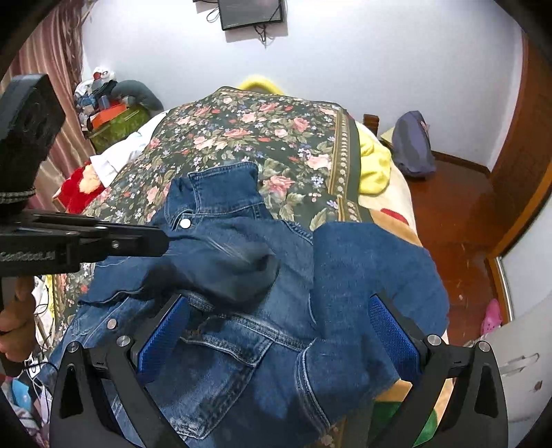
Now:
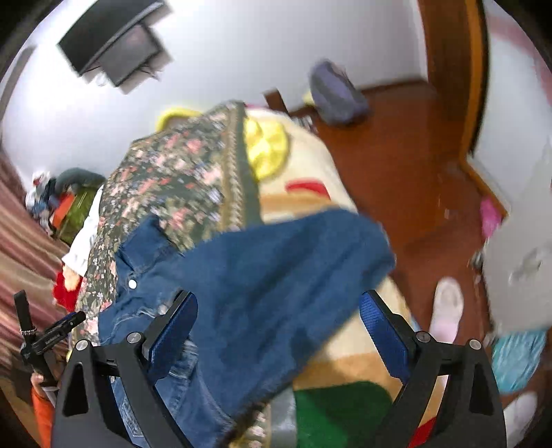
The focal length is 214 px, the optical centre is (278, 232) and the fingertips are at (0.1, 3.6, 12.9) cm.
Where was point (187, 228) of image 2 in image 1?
[291, 200]
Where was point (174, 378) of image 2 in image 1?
[234, 362]
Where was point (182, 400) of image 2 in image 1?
[240, 393]
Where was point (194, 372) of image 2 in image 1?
[262, 360]
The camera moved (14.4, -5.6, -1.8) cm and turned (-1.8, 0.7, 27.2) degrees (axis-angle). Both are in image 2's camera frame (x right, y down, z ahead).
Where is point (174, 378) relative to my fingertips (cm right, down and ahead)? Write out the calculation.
Match in image 1: (234, 362)
Lens distortion: too large to triangulate
Depth by eye ≈ 19.0 cm
Right of the camera ≈ -12.6 cm
Down from the camera ≈ 17.7 cm
From the fingertips = (right, down, depth) - fingertips = (-12.6, 17.7, 19.0) - (0.1, 3.6, 12.9) = (-12.7, 14.1, 6.1) cm
If I closed now, would that point be between the fingertips? no
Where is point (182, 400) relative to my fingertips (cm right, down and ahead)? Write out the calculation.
Match in image 1: (240, 393)
Lens distortion: too large to triangulate
Depth by eye ≈ 16.7 cm
Right of the camera ≈ -10.9 cm
Down from the camera ≈ 19.2 cm
From the fingertips = (right, down, depth) - fingertips = (-10.9, 19.2, 16.7) - (0.1, 3.6, 12.9) = (-11.0, 15.6, 3.8) cm
If I closed now, would that point be between the fingertips? no
